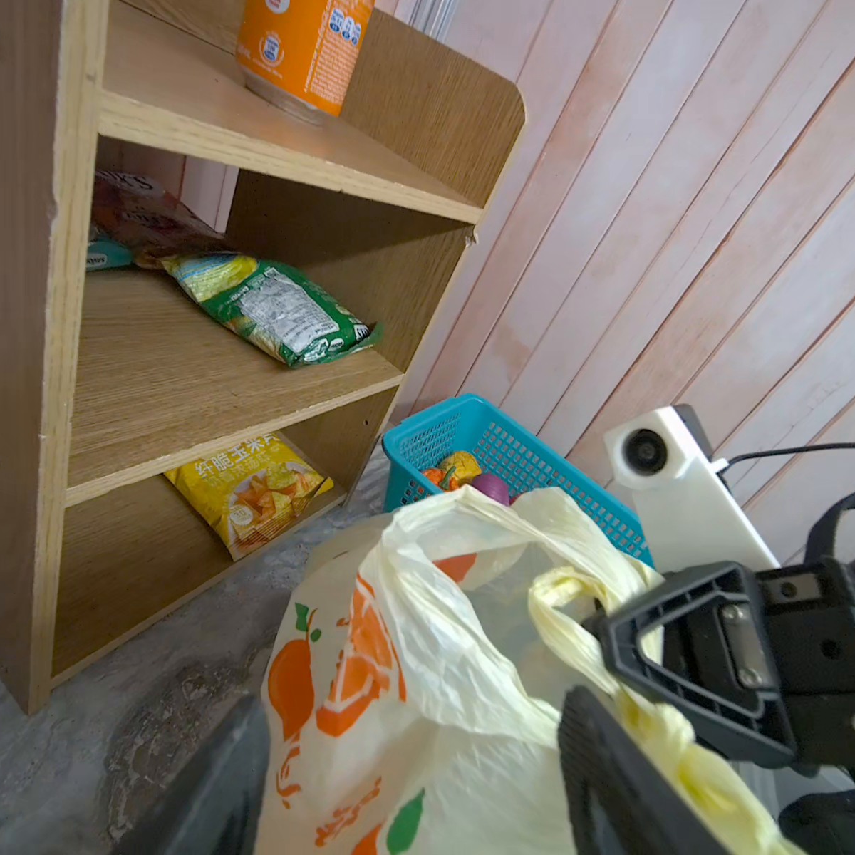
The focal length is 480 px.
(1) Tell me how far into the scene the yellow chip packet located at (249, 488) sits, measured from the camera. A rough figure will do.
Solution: 44 centimetres
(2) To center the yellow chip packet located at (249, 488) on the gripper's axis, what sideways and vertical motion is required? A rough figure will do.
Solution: Left 15 centimetres, then down 15 centimetres
